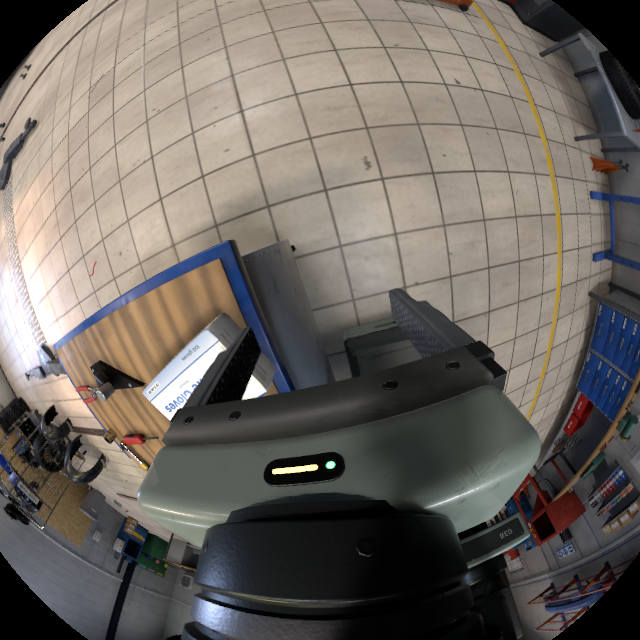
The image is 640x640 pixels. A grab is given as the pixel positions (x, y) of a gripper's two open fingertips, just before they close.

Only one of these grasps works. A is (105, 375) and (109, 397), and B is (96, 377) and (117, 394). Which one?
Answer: A

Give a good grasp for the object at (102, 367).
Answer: [[94, 380], [119, 399]]

